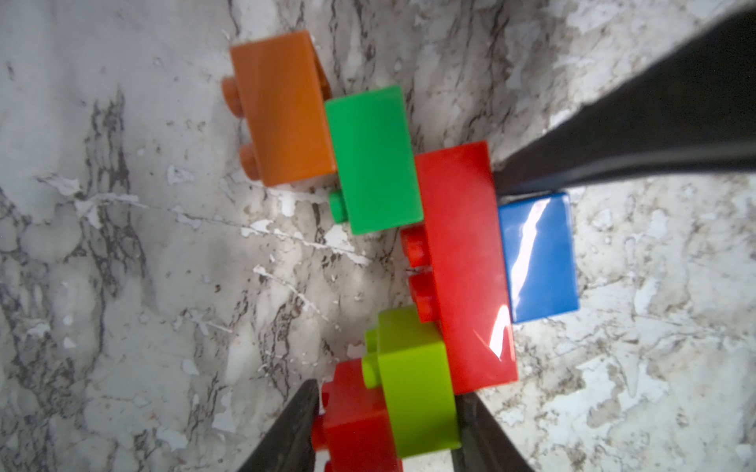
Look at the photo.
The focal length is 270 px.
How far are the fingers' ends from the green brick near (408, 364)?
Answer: 3.1 centimeters
